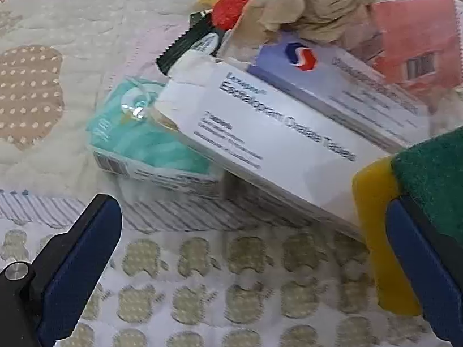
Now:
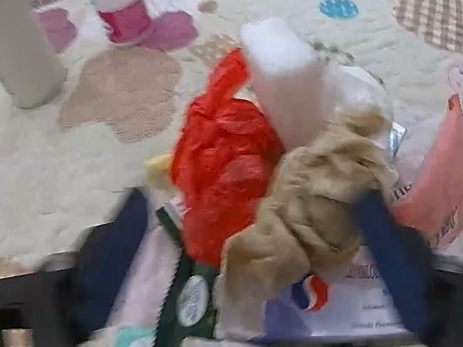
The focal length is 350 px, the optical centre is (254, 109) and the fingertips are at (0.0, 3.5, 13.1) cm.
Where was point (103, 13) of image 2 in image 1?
out of view
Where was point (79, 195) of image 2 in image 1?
[128, 12]
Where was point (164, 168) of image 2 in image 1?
out of view
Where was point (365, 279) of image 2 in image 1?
[348, 74]
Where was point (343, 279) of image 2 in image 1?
[331, 63]
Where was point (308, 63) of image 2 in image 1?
out of view
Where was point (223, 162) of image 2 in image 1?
out of view
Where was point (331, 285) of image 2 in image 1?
[319, 62]
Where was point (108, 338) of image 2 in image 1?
[112, 84]
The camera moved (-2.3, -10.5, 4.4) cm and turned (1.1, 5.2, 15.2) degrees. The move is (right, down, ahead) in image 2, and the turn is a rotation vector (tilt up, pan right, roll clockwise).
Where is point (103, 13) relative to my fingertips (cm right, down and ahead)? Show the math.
Same point in image 1: out of view, so can't triangulate
Depth by eye ≈ 29.8 cm
Right of the camera ≈ -14.2 cm
Down from the camera ≈ -9.0 cm
Offset = (right, down, depth) − fingertips = (-14.2, -9.0, 29.8) − (0.0, 3.5, 13.1) = (-14.2, -12.5, 16.7) cm
Between the fingers? no
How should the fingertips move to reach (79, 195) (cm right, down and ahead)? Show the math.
Same point in image 1: (128, 12)
Lens distortion: too large to triangulate
Depth by eye ≈ 22.3 cm
Right of the camera ≈ -12.6 cm
Down from the camera ≈ 6.1 cm
Offset = (right, down, depth) − fingertips = (-12.6, 6.1, 22.3) − (0.0, 3.5, 13.1) = (-12.6, 2.6, 9.2) cm
Between the fingers? no
